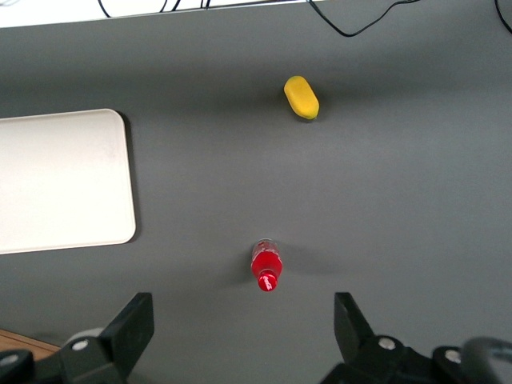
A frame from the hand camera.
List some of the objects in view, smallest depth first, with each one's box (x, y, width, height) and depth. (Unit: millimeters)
- red bottle: [251, 239, 31, 53], 466 mm
- yellow object: [284, 76, 35, 44], 562 mm
- white tray: [0, 110, 135, 144], 610 mm

